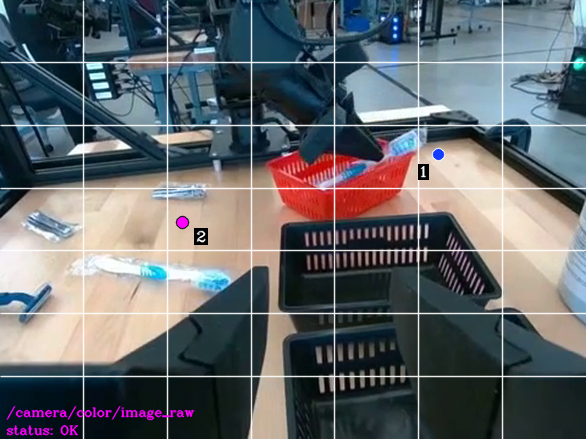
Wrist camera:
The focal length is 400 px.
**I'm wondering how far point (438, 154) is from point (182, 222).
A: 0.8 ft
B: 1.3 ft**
B: 1.3 ft

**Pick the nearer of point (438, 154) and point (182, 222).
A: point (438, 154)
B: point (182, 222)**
B: point (182, 222)

